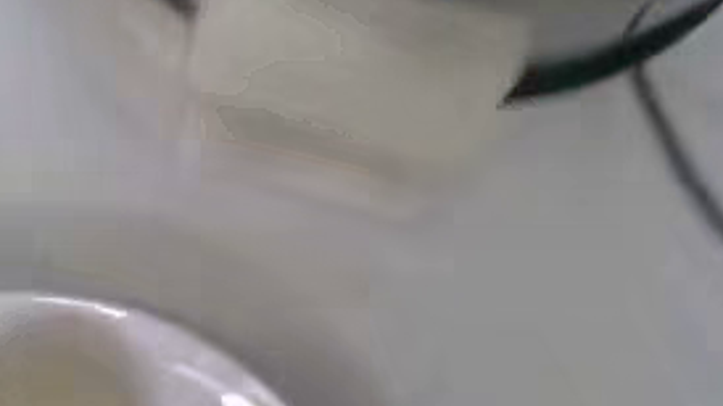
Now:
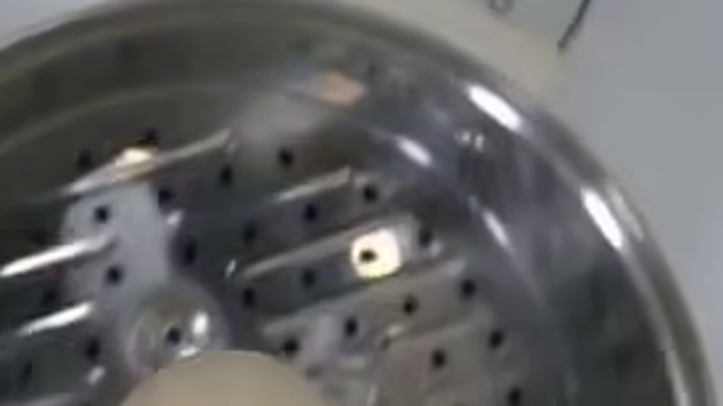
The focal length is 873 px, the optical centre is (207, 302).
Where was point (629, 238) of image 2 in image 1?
out of view
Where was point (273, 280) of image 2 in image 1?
out of view
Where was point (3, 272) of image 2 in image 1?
out of view
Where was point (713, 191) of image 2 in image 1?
out of view
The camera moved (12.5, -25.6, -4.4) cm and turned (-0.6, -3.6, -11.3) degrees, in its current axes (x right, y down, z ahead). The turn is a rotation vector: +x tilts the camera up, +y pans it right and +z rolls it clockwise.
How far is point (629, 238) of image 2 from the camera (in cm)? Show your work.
Match in image 1: out of view, so can't triangulate
Depth ~ 28.0 cm
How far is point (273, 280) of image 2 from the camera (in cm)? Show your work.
Match in image 1: out of view, so can't triangulate
Depth ~ 34.0 cm
